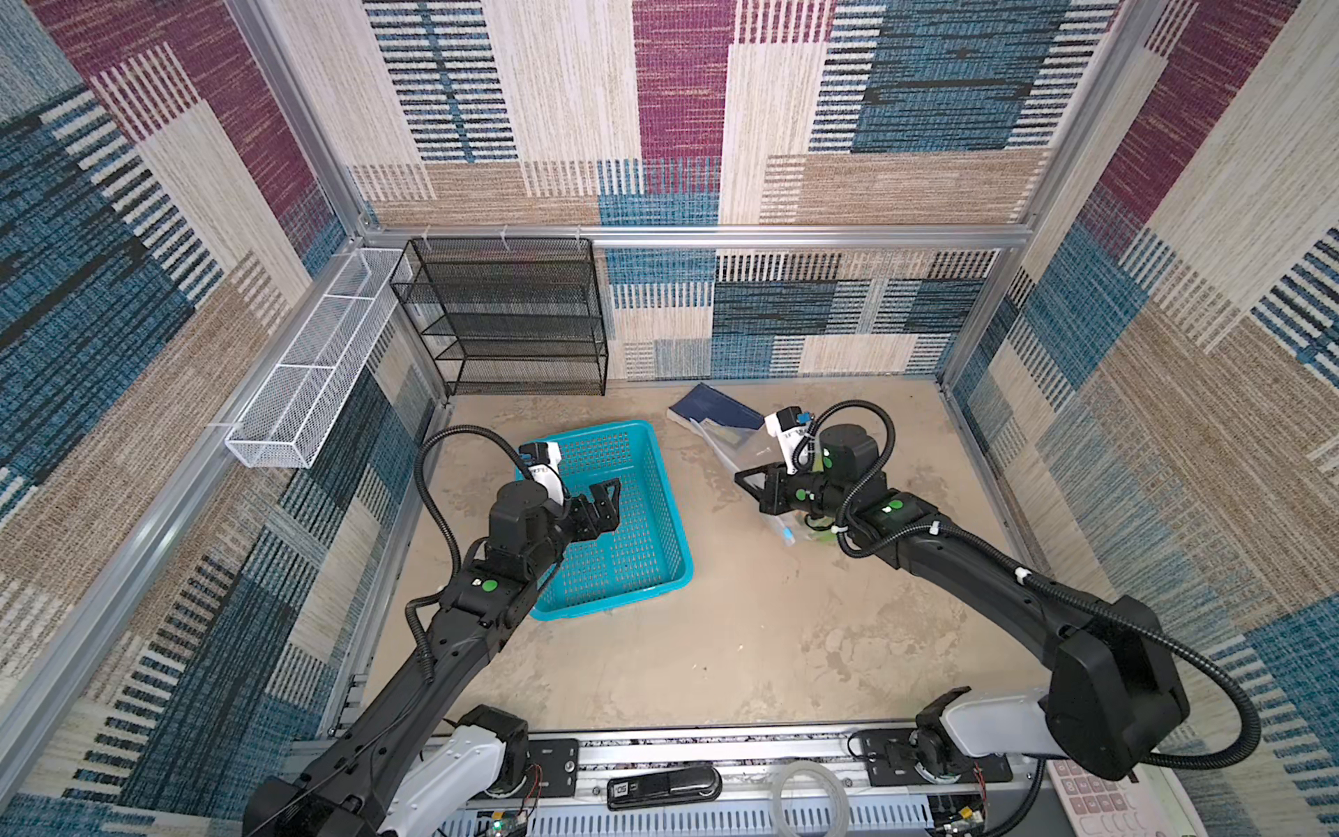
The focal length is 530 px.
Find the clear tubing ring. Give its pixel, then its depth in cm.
(791, 766), 71.7 cm
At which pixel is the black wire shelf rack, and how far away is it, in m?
(496, 317), 1.120 m
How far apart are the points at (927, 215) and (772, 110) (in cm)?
35.7
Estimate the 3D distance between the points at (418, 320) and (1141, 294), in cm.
124.9
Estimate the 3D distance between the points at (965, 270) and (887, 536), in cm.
71.6
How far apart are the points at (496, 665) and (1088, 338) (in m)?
1.08
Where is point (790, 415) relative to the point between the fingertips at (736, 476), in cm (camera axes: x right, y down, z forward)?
6.5, -9.1, -8.0
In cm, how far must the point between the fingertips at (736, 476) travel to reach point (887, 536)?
26.3
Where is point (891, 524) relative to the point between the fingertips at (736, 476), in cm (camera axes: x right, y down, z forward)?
14.9, 3.7, -21.7
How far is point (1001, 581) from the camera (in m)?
0.50
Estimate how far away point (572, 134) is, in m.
0.83
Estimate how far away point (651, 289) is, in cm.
107.9
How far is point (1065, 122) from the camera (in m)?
0.84
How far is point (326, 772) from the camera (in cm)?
41.2
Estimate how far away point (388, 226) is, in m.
0.94
